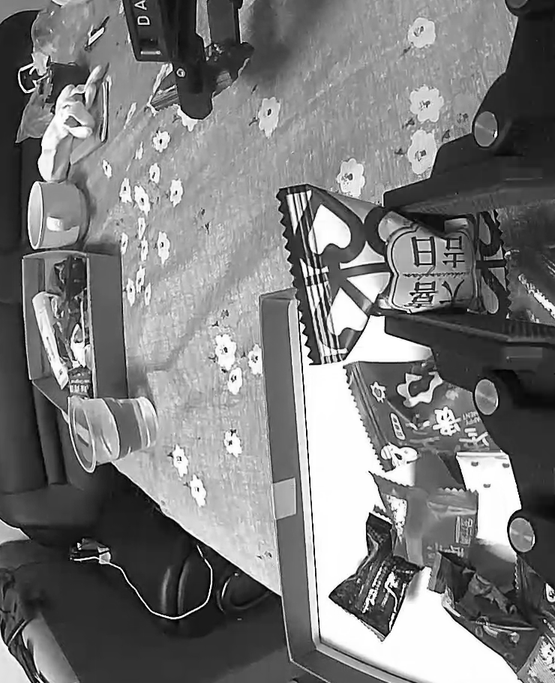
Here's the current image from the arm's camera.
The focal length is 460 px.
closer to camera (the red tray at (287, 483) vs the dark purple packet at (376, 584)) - the dark purple packet
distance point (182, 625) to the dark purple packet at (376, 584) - 46 inches
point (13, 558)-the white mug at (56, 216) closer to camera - the white mug at (56, 216)
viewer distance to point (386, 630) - 8 inches
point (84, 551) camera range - 53 inches
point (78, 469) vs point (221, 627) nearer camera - point (221, 627)
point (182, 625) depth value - 44 inches
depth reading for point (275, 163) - 11 inches
